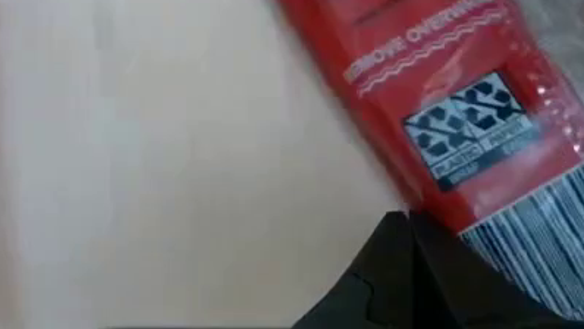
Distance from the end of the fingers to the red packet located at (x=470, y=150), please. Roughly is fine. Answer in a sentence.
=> Right now, the red packet located at (x=470, y=150) is 1in from the gripper tips.
